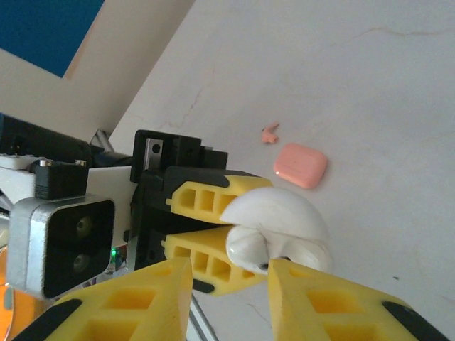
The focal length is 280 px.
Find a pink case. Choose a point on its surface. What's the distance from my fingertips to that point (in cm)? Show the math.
Where the fingertips would meet: at (230, 270), depth ≈ 9.4 cm
Pink case: at (301, 165), depth ≈ 31.8 cm
Forward = object depth - fingertip depth = 31.8 - 9.4 = 22.4 cm
Right of the fingertips ≈ 8.4 cm
Down from the fingertips ≈ -4.0 cm
Straight-line distance = √(forward² + right² + down²) = √(22.4² + 8.4² + (-4.0)²) = 24.3 cm
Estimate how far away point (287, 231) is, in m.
0.124
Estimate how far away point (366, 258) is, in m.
0.269
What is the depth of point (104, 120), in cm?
70.1
